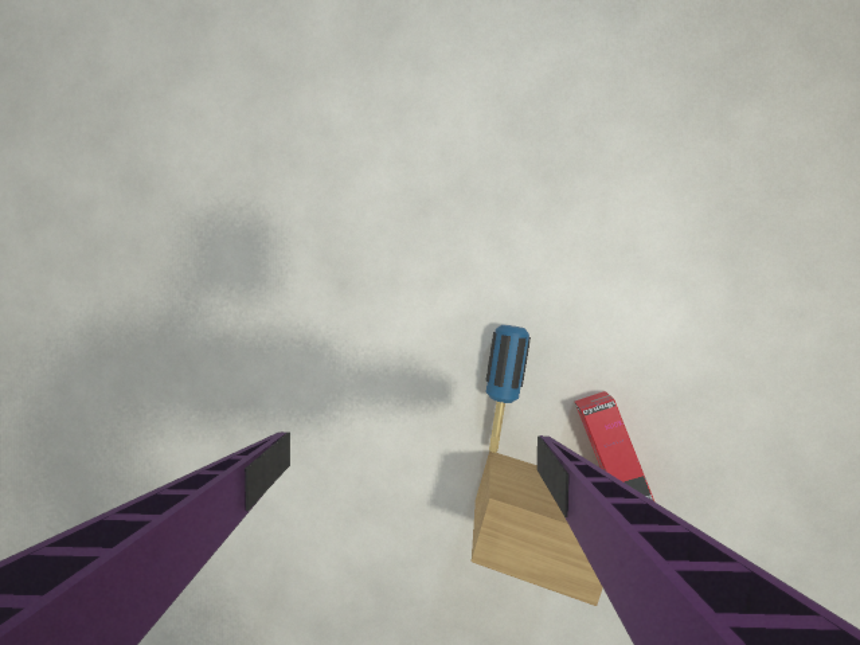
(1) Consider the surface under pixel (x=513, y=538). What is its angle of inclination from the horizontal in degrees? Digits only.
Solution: 0
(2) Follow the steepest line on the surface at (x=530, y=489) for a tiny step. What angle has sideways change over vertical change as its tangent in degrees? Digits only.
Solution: 0
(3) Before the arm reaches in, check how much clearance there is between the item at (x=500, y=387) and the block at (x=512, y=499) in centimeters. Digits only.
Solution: 0.4
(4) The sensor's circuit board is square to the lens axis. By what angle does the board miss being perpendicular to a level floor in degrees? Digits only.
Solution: 80
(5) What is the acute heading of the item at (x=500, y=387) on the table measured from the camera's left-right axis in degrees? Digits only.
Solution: 82
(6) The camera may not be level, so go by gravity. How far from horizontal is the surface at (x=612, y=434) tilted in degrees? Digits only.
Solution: 0
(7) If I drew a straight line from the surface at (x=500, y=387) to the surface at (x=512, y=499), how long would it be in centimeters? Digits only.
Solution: 6.0
